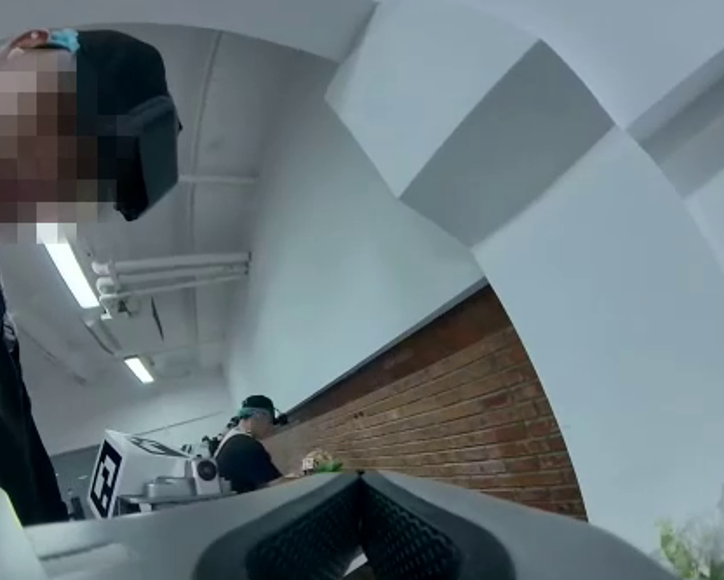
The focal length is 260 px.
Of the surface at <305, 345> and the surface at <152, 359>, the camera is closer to the surface at <305, 345>.
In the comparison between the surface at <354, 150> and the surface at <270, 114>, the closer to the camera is the surface at <354, 150>.
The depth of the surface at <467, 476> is 2.7 ft.
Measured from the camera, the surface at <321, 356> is 4.6 ft away.
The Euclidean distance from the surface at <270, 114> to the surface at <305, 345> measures 5.2 ft.
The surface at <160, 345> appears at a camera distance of 10.3 ft.
